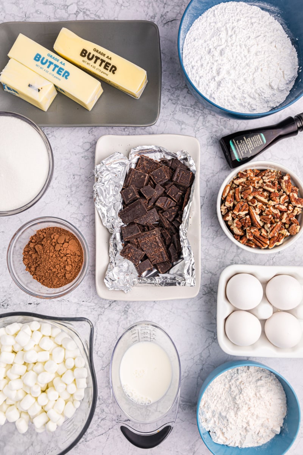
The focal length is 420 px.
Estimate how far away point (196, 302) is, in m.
0.527
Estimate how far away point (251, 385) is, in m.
0.494
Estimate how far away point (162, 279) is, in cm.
50.4
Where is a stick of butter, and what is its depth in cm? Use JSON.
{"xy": [57, 71], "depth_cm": 49.9}
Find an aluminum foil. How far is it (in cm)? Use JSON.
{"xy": [114, 223], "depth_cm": 50.7}
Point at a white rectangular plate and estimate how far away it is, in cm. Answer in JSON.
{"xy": [193, 225], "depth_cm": 51.3}
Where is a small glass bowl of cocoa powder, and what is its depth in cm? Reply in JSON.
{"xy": [47, 258], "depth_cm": 48.9}
